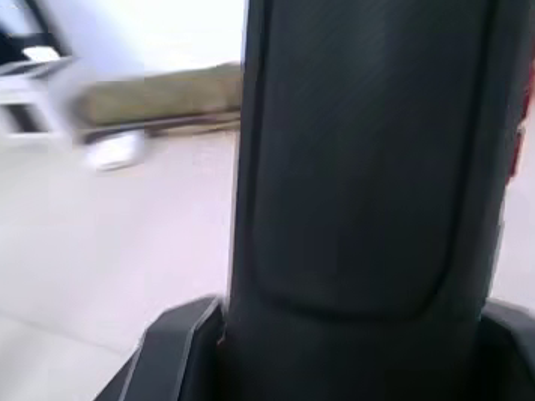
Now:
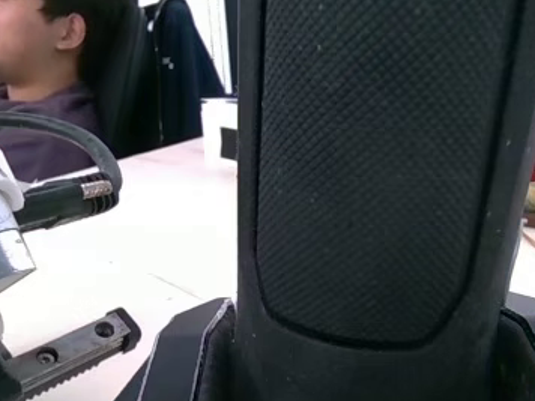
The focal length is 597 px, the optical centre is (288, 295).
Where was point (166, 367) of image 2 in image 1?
on the gripper
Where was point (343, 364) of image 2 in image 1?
moved
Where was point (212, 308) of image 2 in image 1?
on the gripper
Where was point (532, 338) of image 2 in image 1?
on the gripper
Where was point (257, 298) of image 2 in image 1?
on the gripper
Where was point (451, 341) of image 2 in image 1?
on the gripper
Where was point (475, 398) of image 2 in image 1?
on the gripper
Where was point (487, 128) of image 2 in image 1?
on the gripper
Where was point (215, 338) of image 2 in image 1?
on the gripper
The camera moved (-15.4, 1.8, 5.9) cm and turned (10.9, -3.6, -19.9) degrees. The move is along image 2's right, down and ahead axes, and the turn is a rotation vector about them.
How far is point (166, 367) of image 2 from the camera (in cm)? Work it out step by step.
In image 1: it moves with the camera, so can't triangulate
Depth ≈ 7.4 cm
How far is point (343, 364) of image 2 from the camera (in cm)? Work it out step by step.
In image 1: it moved, so can't triangulate
Depth ≈ 7.0 cm
